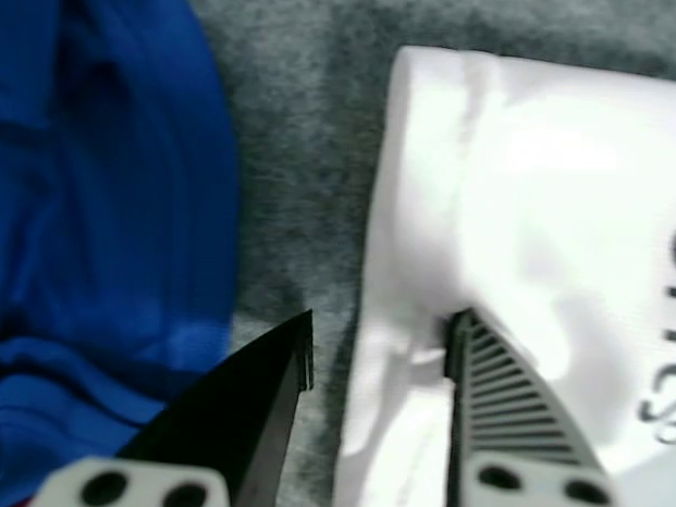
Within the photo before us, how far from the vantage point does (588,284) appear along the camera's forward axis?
116 millimetres

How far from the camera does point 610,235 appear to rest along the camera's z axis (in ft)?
0.374

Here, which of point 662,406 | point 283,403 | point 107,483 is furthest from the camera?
point 662,406

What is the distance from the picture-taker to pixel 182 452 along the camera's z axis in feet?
0.271

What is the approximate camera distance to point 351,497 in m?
0.138

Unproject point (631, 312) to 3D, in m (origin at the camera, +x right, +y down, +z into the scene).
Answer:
(0.069, 0.014, 0.116)

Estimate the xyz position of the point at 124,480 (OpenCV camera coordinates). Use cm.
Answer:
(-3.1, 3.3, 7.3)

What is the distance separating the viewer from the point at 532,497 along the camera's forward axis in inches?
2.69

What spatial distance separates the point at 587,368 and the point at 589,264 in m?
0.026

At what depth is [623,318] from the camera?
0.383 feet

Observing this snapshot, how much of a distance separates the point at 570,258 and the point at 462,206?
2.9 centimetres

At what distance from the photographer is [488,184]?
0.358 ft

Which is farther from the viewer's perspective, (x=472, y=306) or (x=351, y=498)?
(x=351, y=498)

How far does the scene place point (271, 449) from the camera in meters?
0.096

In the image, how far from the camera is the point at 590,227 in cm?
11.3

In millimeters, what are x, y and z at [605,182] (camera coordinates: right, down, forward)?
(60, -16, 110)

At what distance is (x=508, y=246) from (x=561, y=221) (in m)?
0.013

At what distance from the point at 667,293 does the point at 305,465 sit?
0.119 metres

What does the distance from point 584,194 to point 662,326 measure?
3.8 cm

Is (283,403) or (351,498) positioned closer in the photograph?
(283,403)

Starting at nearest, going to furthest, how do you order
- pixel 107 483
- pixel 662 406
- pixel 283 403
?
1. pixel 107 483
2. pixel 283 403
3. pixel 662 406

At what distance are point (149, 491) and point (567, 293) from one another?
96 millimetres

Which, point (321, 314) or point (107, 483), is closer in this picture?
point (107, 483)
